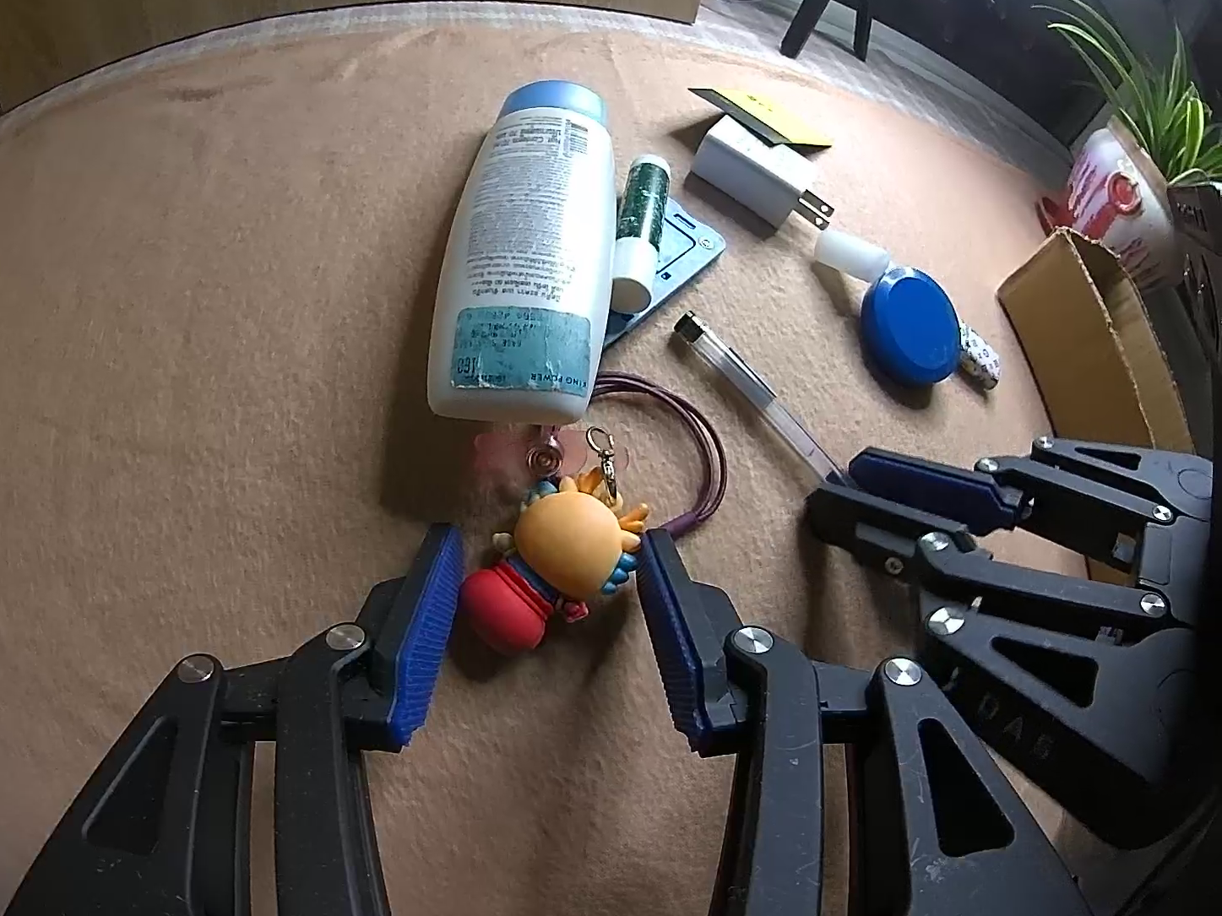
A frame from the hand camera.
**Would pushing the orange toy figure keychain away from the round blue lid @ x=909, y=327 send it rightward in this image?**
No

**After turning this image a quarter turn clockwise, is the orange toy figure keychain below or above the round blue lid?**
Above

